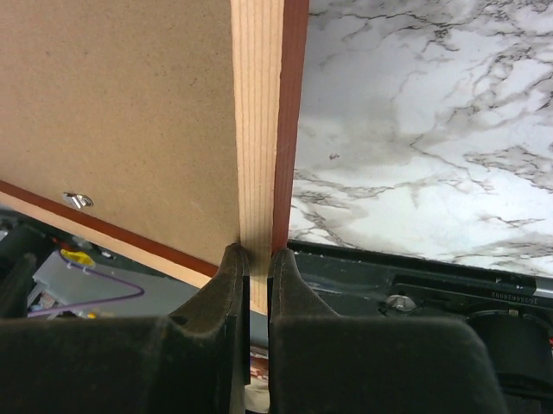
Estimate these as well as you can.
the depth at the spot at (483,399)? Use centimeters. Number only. 2.9
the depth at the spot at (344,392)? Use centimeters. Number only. 2.9
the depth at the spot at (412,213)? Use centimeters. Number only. 25.1
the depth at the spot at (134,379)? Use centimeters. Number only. 3.0
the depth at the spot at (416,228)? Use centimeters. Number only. 26.3
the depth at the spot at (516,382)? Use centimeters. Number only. 25.8
